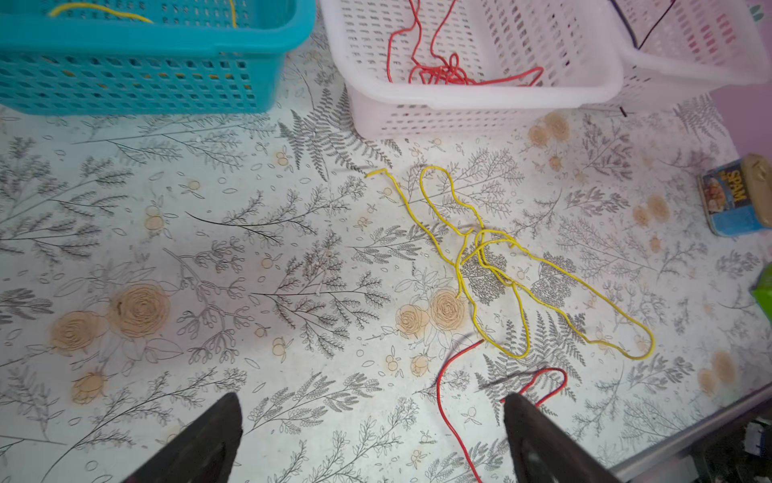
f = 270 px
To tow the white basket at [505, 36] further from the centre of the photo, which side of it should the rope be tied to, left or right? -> Right
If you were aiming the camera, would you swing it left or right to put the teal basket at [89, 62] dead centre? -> Left
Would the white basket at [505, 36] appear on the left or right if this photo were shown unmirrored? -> Right
